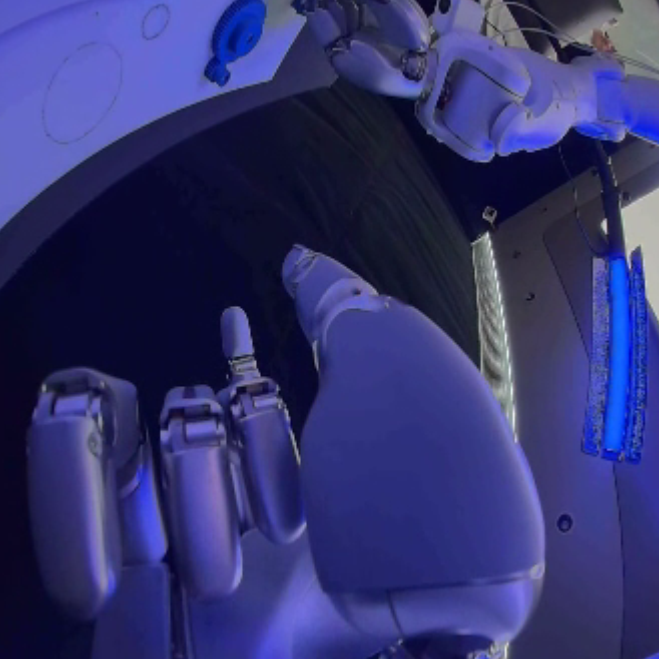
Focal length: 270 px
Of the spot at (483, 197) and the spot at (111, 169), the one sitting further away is the spot at (483, 197).
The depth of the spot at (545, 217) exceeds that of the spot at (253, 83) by 178.3 centimeters.
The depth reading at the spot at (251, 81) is 31.2 centimeters.
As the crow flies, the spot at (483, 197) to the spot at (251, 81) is 309.7 centimeters.
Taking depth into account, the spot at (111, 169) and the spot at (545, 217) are 311.5 centimeters apart.
